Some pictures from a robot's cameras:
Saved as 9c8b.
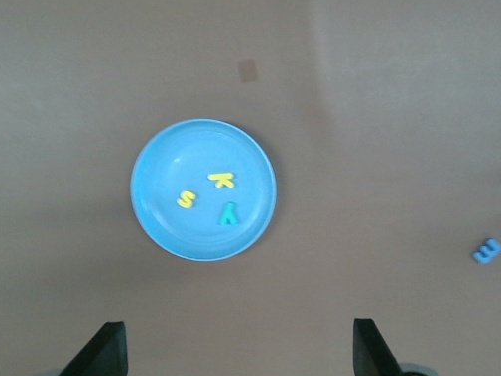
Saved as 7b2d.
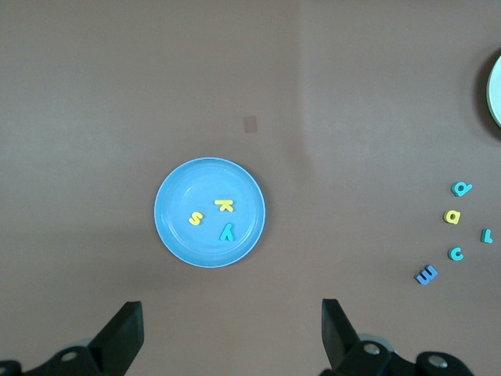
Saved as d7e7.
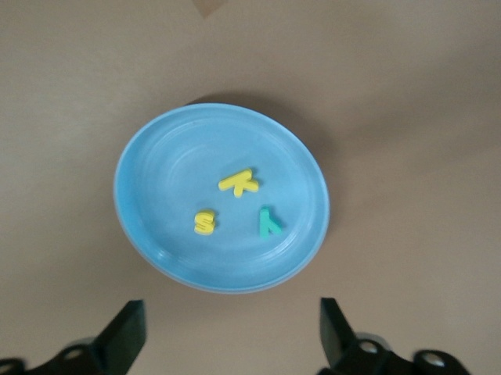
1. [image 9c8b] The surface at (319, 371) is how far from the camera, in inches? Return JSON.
{"answer_in": 23.6}
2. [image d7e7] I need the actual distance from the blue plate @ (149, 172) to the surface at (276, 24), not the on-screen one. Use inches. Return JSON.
{"answer_in": 6.6}
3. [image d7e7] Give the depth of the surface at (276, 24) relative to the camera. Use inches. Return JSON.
{"answer_in": 8.9}
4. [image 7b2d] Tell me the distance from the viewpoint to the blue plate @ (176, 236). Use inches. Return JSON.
{"answer_in": 22.0}
